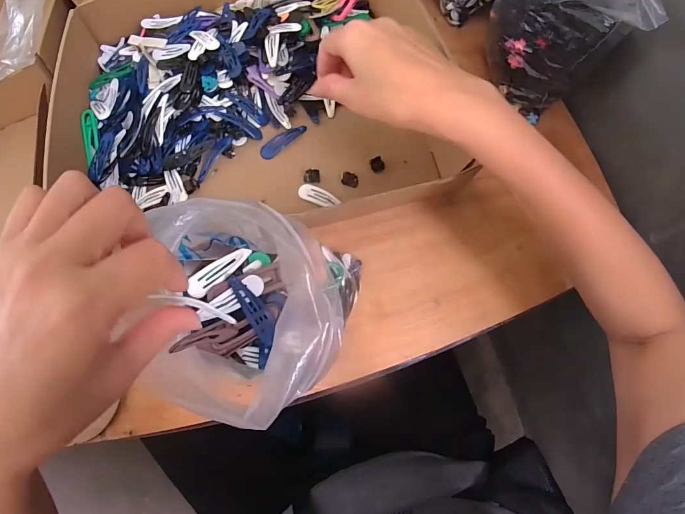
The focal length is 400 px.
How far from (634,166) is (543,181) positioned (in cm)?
23.6

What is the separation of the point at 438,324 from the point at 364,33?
0.219 meters

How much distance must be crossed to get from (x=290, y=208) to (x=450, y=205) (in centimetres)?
13.5

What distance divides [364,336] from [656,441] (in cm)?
22.2

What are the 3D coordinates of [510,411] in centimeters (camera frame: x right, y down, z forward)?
(35.9, 33.9, 76.1)

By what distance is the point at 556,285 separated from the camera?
317 mm

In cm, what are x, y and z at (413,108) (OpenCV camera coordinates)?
(3.8, -7.9, 20.2)

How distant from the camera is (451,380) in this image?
0.430 metres

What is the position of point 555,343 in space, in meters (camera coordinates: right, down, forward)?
(0.344, 0.147, 0.573)

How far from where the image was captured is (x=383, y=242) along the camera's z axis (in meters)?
0.321

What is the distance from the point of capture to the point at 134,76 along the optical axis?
0.305 m

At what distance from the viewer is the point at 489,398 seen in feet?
2.491

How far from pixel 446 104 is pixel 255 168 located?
181mm

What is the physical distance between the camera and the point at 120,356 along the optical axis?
139 millimetres

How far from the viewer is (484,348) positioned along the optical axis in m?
0.820

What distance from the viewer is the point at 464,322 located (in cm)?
30.9

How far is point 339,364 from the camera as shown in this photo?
0.974 feet
